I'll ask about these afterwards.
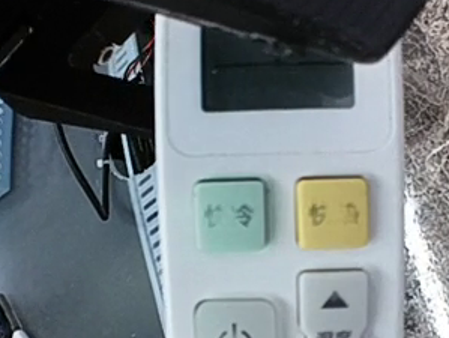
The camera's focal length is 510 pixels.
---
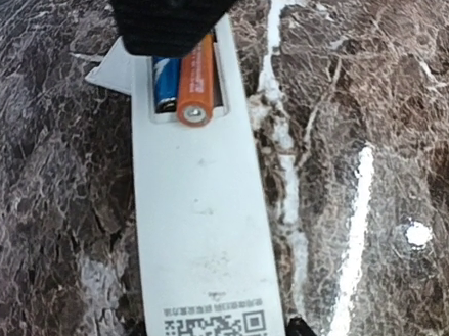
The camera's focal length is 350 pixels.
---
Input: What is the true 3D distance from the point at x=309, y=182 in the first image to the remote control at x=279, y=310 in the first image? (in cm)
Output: 1.8
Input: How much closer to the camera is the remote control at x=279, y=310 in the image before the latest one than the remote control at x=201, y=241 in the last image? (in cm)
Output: 2.0
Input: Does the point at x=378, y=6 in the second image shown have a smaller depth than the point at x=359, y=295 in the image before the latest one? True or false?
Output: false
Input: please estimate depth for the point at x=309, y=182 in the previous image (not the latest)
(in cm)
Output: 6.7
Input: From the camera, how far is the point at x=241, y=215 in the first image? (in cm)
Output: 6.8
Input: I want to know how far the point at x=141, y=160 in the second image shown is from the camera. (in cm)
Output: 9.6
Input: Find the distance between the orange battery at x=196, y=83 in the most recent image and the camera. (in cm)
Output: 9.9
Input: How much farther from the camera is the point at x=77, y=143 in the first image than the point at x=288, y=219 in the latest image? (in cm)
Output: 39.1
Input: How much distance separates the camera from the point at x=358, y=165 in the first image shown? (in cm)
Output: 6.8
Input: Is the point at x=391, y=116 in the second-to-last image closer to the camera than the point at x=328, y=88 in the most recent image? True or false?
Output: true
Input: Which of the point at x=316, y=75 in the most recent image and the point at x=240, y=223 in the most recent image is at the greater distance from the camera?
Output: point at x=316, y=75 in the most recent image
